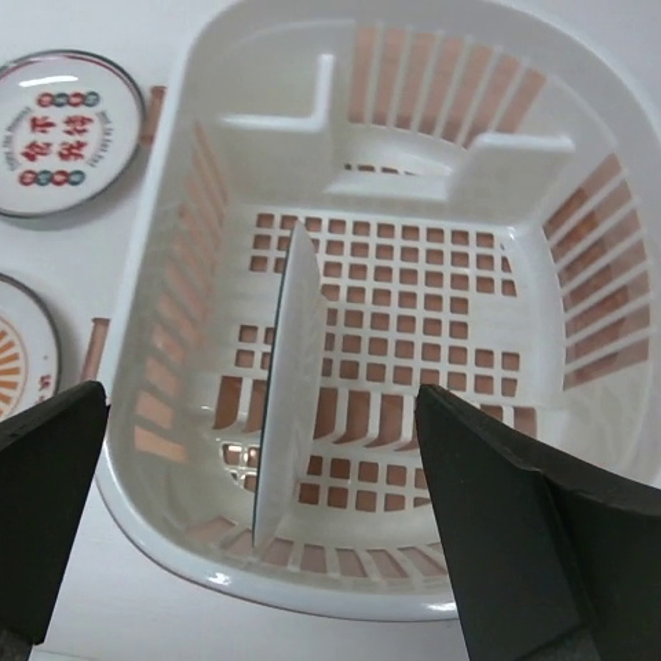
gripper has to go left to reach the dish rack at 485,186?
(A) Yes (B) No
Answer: (B)
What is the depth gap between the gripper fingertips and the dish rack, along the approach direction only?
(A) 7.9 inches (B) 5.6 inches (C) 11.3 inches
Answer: (C)
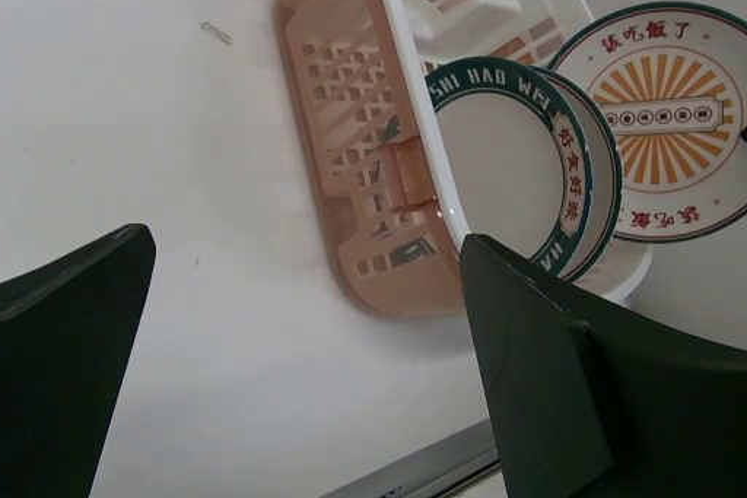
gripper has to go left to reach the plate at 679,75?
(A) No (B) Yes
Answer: (A)
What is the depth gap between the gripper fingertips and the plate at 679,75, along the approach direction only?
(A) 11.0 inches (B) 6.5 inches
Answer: (A)
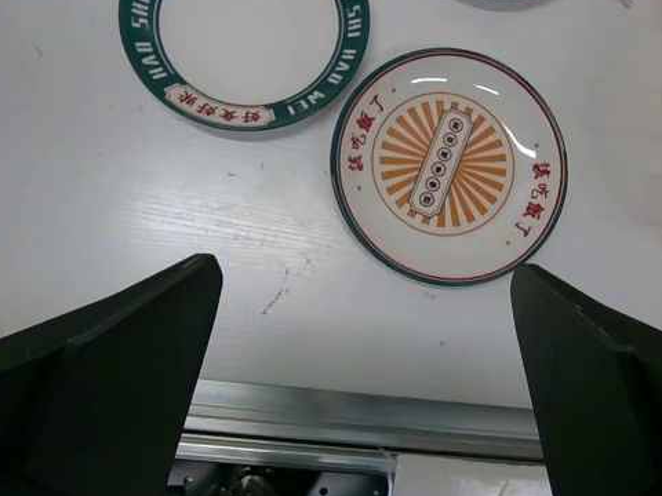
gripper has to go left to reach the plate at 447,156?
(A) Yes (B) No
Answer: (B)
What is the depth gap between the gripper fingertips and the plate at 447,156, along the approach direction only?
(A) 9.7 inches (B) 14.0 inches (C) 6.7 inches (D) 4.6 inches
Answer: (A)
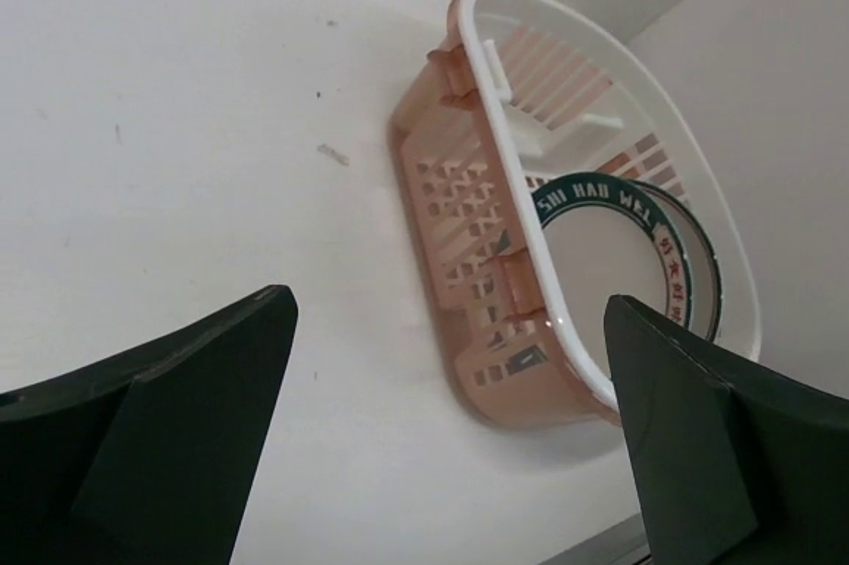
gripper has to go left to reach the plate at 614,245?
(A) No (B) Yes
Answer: (A)
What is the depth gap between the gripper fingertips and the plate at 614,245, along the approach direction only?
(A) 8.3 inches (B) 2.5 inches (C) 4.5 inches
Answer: (A)
